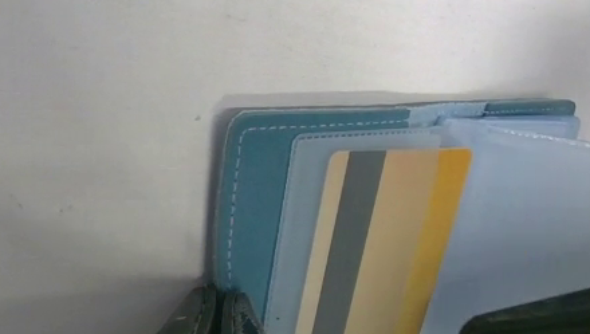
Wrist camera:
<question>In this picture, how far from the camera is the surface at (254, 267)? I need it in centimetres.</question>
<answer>14.9 cm.</answer>
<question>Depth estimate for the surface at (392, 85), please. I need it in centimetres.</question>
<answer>17.2 cm.</answer>
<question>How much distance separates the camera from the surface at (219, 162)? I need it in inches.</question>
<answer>5.4 in.</answer>
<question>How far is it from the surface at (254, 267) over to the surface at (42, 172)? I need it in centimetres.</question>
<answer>6.0 cm.</answer>
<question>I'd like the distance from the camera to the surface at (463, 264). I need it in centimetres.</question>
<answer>19.5 cm.</answer>
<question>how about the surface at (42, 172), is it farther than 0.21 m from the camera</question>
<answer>No.</answer>
